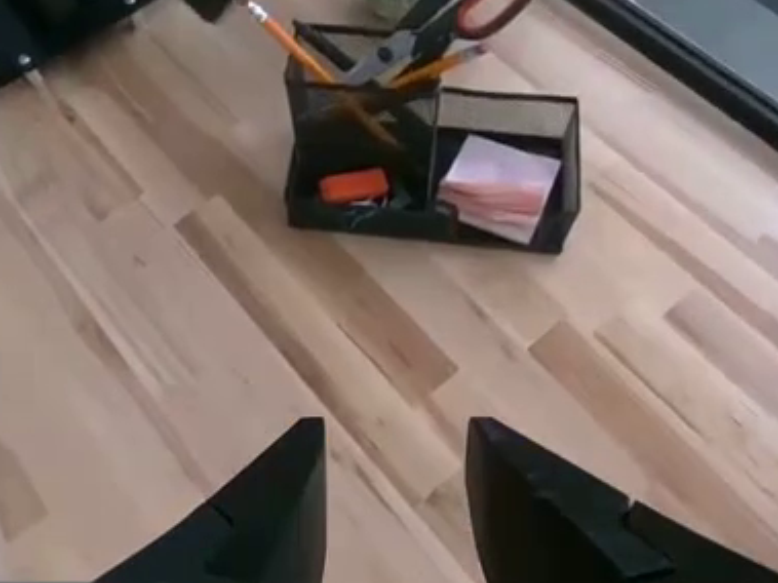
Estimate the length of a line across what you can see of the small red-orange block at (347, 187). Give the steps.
Actual size ~ 5.2 cm
Edges: (318, 191), (387, 182)
Apparent size = sqrt((387 - 318)**2 + (191 - 182)**2) = 70 px
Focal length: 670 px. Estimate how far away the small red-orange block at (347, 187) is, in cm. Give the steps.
Distance = focal length * actual size / apparent size = 670 * 5.2 / 70 = 49.8 cm
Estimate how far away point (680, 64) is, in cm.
55.2
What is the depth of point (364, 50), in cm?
46.1
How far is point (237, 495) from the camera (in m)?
0.076
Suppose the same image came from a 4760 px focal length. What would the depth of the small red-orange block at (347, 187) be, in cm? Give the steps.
Distance = focal length * actual size / apparent size = 4760 * 5.2 / 70 = 353.6 cm
